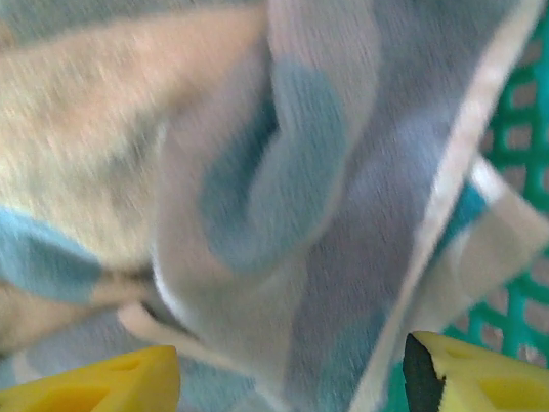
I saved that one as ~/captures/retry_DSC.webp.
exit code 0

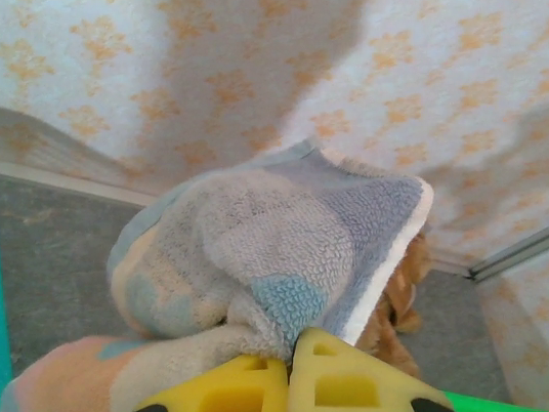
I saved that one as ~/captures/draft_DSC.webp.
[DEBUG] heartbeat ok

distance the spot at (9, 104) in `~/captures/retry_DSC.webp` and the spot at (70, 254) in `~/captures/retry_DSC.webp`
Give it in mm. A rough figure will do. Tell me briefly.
Around 37mm.
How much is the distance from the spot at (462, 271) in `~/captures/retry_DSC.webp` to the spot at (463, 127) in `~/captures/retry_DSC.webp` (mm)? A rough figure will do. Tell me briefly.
I get 34mm.
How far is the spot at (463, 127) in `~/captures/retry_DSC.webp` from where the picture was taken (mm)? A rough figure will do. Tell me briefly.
Around 87mm.
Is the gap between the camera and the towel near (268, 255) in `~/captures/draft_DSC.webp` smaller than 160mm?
yes
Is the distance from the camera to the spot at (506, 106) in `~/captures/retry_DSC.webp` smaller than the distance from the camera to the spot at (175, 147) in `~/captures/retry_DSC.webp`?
no
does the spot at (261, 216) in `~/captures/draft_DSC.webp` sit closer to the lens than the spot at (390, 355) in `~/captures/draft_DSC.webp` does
yes
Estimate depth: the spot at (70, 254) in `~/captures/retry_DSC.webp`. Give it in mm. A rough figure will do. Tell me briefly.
Somewhere near 93mm.
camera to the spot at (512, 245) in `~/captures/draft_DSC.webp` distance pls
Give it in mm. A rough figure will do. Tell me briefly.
The camera is 837mm from the spot at (512, 245) in `~/captures/draft_DSC.webp`.
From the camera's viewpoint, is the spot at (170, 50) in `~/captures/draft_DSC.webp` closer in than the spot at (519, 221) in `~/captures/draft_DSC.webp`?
yes
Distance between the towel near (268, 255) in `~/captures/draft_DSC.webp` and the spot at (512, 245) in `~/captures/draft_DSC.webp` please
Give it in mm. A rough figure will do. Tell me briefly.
Somewhere around 904mm.
